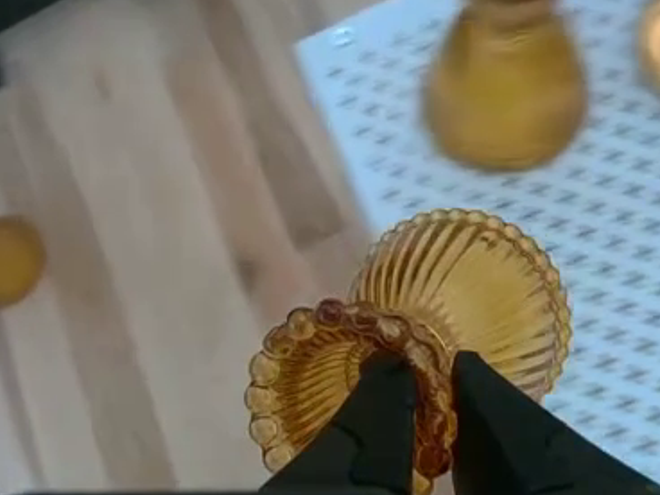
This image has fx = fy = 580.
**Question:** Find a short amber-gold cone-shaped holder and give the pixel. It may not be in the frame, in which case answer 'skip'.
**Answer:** (467, 300)

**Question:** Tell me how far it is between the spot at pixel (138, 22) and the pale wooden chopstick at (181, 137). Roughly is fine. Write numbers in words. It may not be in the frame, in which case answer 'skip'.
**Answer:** skip

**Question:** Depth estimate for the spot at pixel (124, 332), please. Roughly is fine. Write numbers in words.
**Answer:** Sixteen inches.

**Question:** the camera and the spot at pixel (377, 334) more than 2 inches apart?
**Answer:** Yes.

